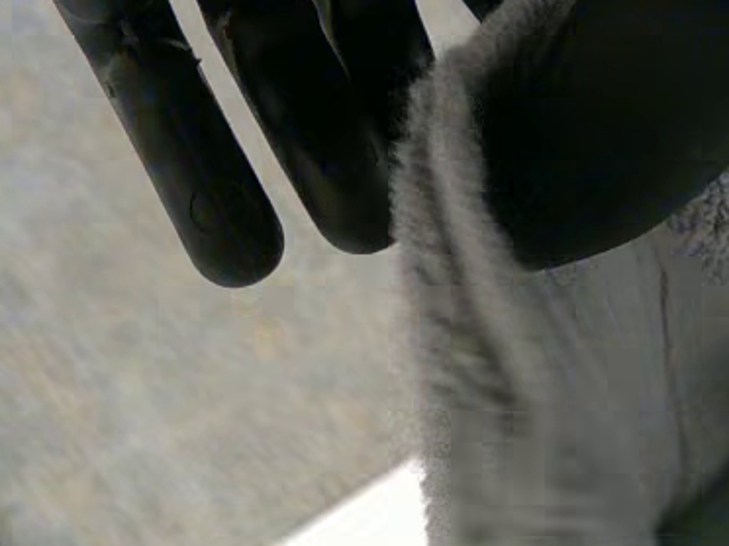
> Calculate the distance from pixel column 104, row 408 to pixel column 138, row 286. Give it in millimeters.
Approx. 98 millimeters
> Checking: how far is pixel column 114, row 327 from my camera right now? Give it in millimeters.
Approx. 620 millimeters
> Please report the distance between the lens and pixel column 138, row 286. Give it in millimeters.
Approx. 619 millimeters
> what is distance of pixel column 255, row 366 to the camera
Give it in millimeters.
Approx. 628 millimeters
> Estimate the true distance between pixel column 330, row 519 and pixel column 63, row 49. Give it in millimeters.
Approx. 417 millimeters
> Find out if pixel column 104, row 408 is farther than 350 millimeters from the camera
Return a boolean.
True
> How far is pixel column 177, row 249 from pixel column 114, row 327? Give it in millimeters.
Approx. 77 millimeters
